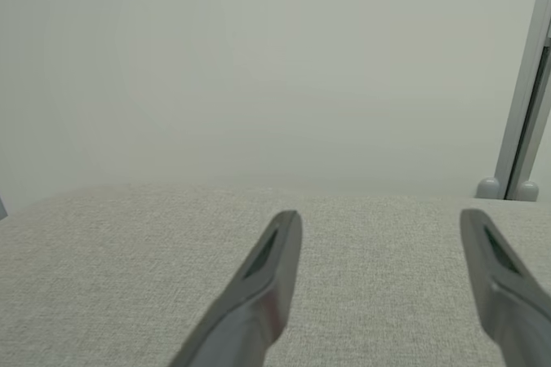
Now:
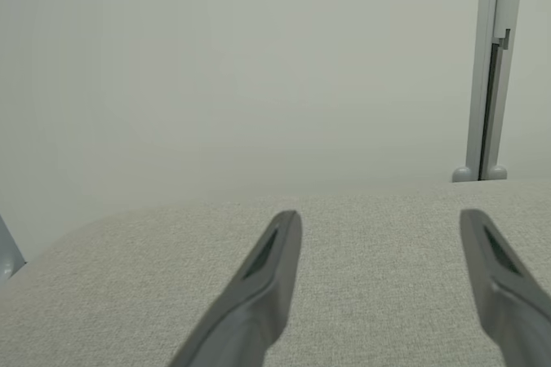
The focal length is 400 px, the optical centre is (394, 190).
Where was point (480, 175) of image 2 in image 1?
[508, 190]
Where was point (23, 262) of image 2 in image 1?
[8, 218]
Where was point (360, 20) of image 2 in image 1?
[399, 0]
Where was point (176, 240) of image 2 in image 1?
[149, 232]
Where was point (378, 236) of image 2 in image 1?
[394, 262]
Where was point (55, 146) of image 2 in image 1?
[52, 99]
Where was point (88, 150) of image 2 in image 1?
[86, 108]
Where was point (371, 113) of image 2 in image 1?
[397, 106]
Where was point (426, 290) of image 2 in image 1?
[452, 352]
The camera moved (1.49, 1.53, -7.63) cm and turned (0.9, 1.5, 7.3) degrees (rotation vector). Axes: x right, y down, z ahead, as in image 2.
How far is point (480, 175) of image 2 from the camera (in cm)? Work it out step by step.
Same point in image 1: (508, 190)
Lens distortion: small
Corrected for the turn = (508, 190) rotated by (-0.9, -1.5, -7.3) degrees = (496, 183)
Parallax in x = 496 − 480 = 16 px
Pixels from centre = 496 − 394 = 102 px
Depth = (focal length × move right − pixels from centre × move ahead) / parallax = (400 × 1.49 − 102 × (-7.63)) / 16 = (596 − (-778.26)) / 16 = 1374.26 / 16 = 85.9 cm
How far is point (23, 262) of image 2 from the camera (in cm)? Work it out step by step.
Same point in image 1: (8, 218)
Lens distortion: too large to triangulate
Estimated depth ≈ 83.1 cm
